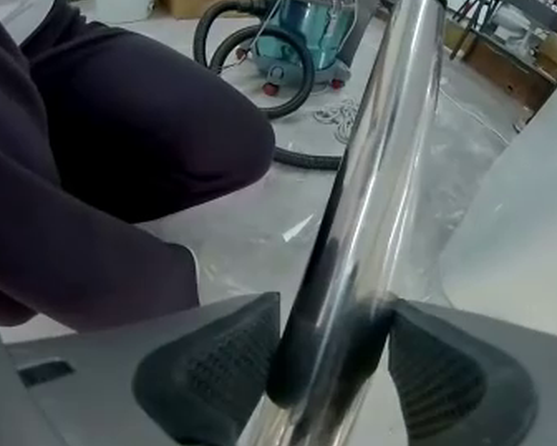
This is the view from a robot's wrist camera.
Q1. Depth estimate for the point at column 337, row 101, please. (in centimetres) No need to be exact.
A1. 81 centimetres

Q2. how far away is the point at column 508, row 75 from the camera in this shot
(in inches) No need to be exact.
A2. 59 inches

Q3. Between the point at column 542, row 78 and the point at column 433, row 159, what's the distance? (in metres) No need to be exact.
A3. 1.91 metres

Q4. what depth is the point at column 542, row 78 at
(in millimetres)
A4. 1131 millimetres

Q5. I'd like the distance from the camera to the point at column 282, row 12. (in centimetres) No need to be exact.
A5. 60 centimetres

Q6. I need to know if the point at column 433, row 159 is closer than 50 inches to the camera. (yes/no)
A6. yes

